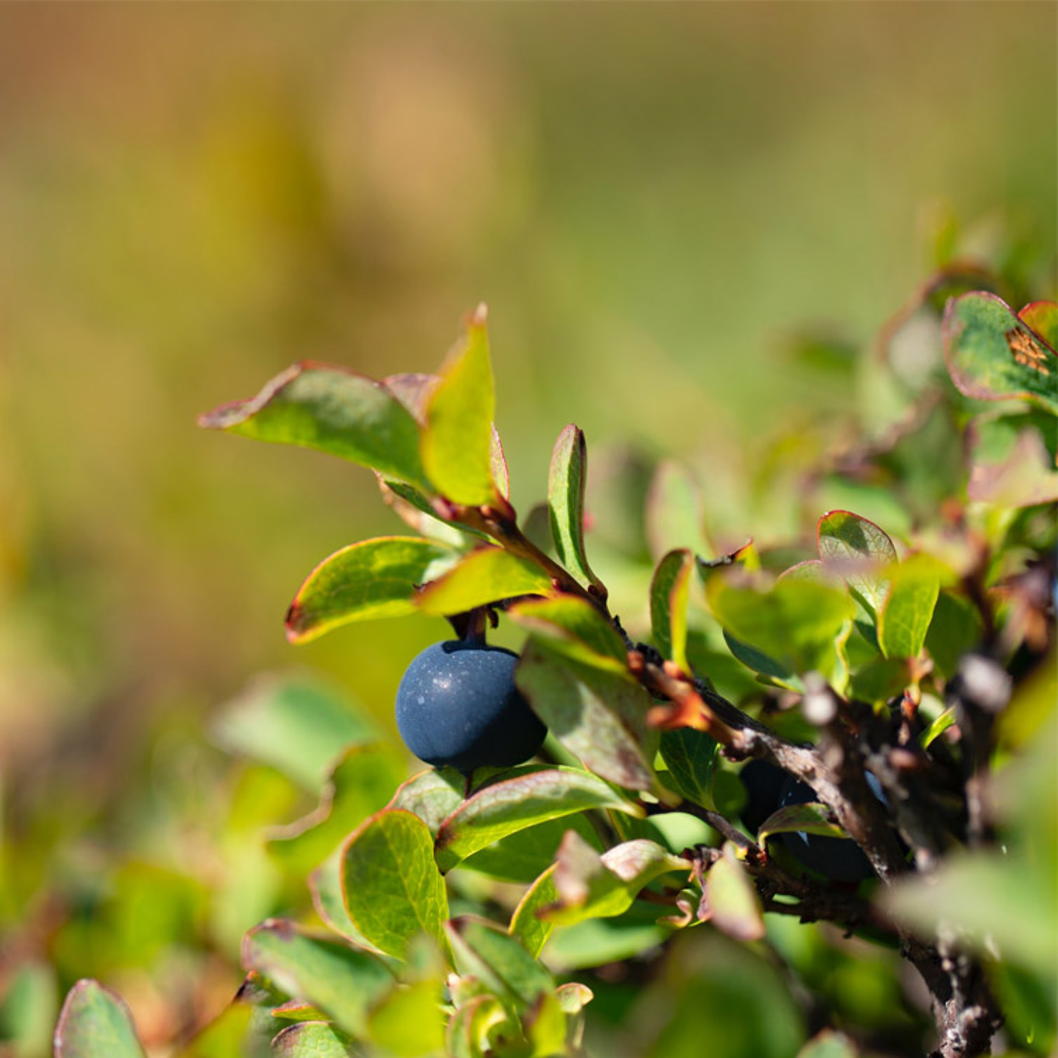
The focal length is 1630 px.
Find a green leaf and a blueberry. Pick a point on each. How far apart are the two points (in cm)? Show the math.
Green leaf: at (330, 420), depth ≈ 8.6 cm
Blueberry: at (466, 709), depth ≈ 9.6 cm
Difference across the image ≈ 1.8 cm
Depth difference = 9.6 − 8.6 = 1.0 cm
Distance = √(difference across the image² + depth difference²) = √(1.8² + 1.0²) = 2.1 cm
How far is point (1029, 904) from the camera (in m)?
0.071
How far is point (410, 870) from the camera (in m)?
0.090
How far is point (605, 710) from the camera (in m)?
0.087
